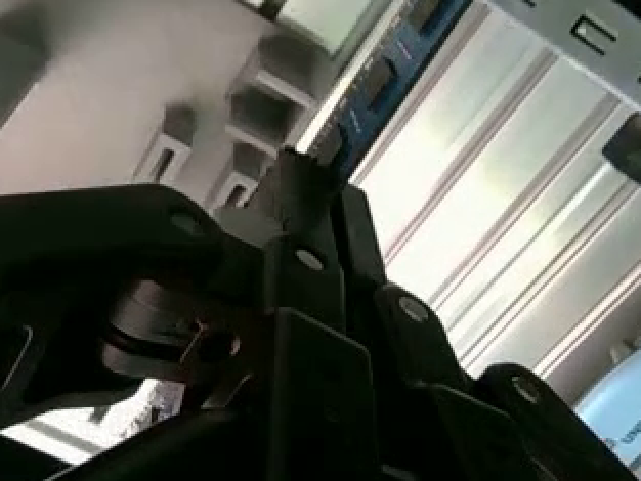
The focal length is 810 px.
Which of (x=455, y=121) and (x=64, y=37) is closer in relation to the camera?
(x=64, y=37)

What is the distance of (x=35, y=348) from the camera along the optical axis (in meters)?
0.100

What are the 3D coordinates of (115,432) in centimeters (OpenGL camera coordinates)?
(-12.2, -11.5, -47.2)

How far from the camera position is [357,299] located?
0.132m

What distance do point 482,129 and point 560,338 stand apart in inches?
5.34

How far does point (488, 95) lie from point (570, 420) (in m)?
0.279

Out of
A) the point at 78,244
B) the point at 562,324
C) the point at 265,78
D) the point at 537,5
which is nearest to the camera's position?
the point at 78,244

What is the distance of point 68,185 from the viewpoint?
384mm

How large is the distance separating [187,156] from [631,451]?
0.921 feet

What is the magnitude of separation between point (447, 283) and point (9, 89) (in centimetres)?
23.8

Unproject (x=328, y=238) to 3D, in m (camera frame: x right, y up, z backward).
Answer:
(0.001, 0.000, -0.136)

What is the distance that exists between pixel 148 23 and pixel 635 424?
0.315 m

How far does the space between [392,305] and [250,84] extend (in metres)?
0.244

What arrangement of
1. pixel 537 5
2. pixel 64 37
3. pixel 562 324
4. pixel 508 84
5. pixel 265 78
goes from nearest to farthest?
pixel 537 5 → pixel 265 78 → pixel 64 37 → pixel 508 84 → pixel 562 324

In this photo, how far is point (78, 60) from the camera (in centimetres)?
35.5

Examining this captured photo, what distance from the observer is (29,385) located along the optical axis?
0.331ft

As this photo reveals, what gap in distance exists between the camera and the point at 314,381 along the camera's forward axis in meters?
0.092

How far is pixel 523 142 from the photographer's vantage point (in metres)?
0.397

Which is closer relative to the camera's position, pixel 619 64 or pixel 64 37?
pixel 619 64

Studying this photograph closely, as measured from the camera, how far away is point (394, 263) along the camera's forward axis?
42.4 cm

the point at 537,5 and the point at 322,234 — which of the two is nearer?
the point at 322,234

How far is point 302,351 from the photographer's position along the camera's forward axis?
0.316 ft

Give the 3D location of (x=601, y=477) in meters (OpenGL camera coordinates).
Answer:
(0.039, -0.033, -0.114)
